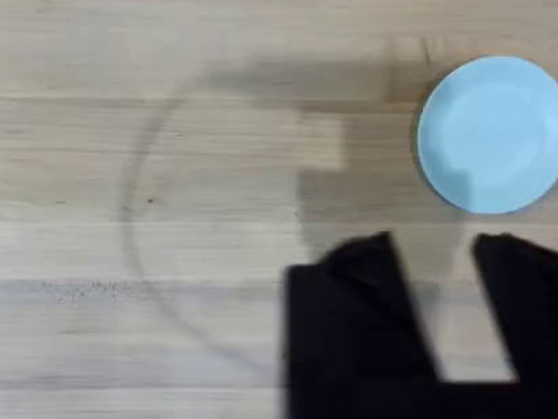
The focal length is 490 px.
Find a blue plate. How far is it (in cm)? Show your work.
Location: (496, 133)
Edges: (493, 56), (493, 214)
Size in the image = 214 - 56 = 158 px
Actual size ~ 11.5 cm
Depth = focal length * actual size / size in the image = 490 * 11.5 / 158 = 35.7 cm
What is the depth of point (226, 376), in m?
0.40
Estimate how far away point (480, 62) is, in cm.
35.4
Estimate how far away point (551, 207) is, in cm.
38.0
